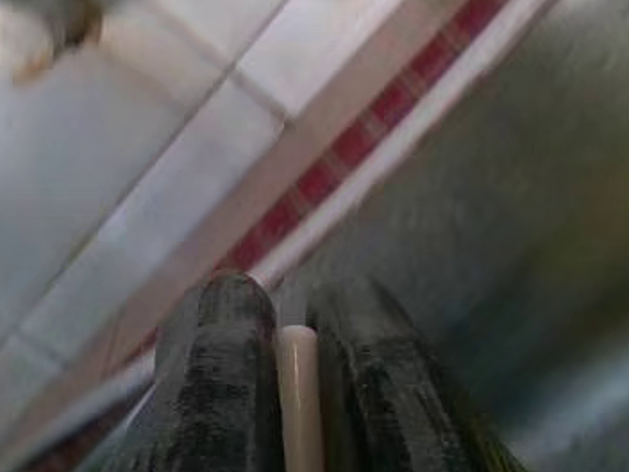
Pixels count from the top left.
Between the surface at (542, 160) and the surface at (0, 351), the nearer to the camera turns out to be the surface at (542, 160).
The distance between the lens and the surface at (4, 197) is 13.4 in.
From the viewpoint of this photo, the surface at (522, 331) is 10.9 in away.
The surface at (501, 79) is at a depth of 8.9 in.
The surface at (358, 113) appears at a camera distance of 10.6 in.
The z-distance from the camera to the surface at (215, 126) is 13.0 in.
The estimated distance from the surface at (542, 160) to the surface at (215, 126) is 5.9 in.
